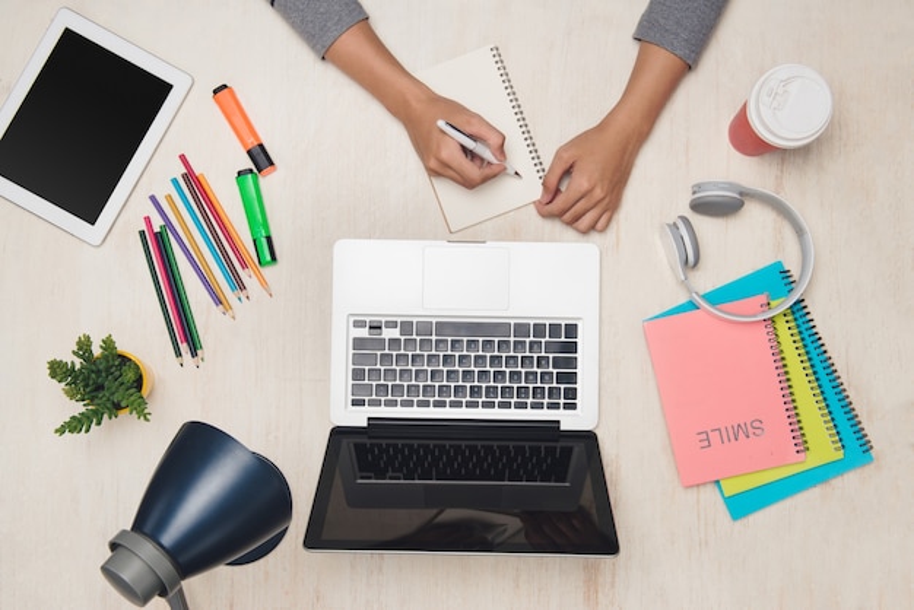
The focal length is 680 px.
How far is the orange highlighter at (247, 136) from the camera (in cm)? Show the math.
Endpoints: (219, 86), (268, 175)
Actual size ≈ 13.0 cm
Apparent size = √((268 − 219)² + (175 − 86)²) = 102 px
Depth = focal length × actual size ÷ apparent size = 680 × 13.0 ÷ 102 = 86.7 cm
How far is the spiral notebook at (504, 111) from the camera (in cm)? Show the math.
Endpoints: (442, 62), (501, 215)
Actual size ≈ 20.9 cm
Apparent size = √((501 − 442)² + (215 − 62)²) = 164 px
Depth = focal length × actual size ÷ apparent size = 680 × 20.9 ÷ 164 = 86.7 cm
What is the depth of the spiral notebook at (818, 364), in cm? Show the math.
Endpoints: (714, 288), (803, 491)
Actual size ≈ 26.8 cm
Apparent size = √((803 − 714)² + (491 − 288)²) = 222 px
Depth = focal length × actual size ÷ apparent size = 680 × 26.8 ÷ 222 = 82.1 cm
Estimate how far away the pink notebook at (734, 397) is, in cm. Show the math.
Endpoints: (698, 308), (739, 475)
Actual size ≈ 20.7 cm
Apparent size = √((739 − 698)² + (475 − 308)²) = 172 px
Depth = focal length × actual size ÷ apparent size = 680 × 20.7 ÷ 172 = 81.8 cm
